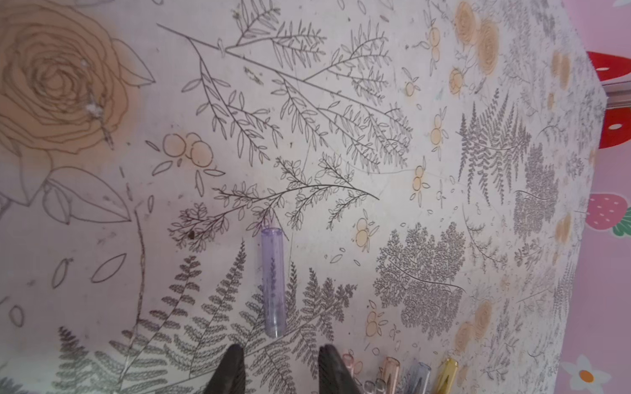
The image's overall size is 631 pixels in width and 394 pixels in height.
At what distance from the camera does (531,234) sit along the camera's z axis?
36.9 centimetres

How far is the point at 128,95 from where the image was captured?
8.8 cm

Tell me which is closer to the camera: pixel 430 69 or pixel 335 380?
pixel 335 380

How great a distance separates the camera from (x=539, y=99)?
13.24 inches

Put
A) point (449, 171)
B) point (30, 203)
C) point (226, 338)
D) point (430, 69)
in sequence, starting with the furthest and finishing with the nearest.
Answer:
1. point (449, 171)
2. point (430, 69)
3. point (226, 338)
4. point (30, 203)

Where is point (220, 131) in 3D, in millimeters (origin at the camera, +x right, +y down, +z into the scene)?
(-39, -25, 110)

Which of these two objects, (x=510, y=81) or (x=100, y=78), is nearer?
(x=100, y=78)

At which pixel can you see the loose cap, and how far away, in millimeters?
(272, 281), 129 millimeters

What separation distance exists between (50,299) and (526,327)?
490 millimetres

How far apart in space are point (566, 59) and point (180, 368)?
19.78 inches

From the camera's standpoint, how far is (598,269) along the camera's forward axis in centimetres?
56.2

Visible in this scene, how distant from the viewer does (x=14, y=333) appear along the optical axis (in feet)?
0.246

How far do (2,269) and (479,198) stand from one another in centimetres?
30.6

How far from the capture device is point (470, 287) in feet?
0.906

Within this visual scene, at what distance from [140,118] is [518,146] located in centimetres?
34.7

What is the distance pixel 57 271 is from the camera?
0.264 feet

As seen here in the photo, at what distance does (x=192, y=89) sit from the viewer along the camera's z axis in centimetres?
10.1

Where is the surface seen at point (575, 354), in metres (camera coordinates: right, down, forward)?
(0.466, 0.266, 0.568)
